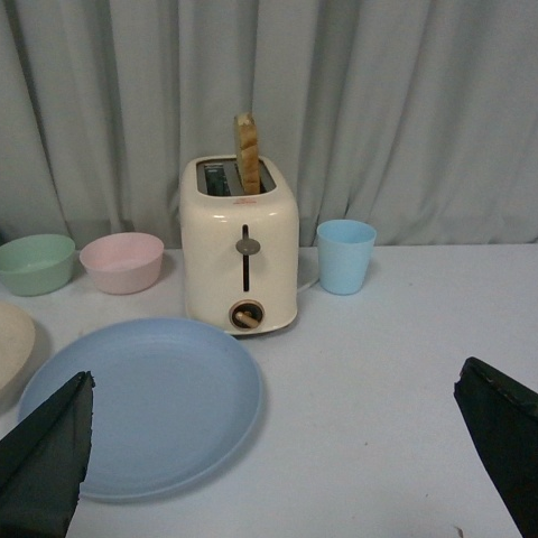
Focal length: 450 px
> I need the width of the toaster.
12.7 cm
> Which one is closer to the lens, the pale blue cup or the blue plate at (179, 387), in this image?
the blue plate
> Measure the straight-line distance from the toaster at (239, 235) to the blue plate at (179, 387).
16.5 cm
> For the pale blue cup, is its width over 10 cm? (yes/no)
no
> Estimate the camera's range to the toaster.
45.3 cm
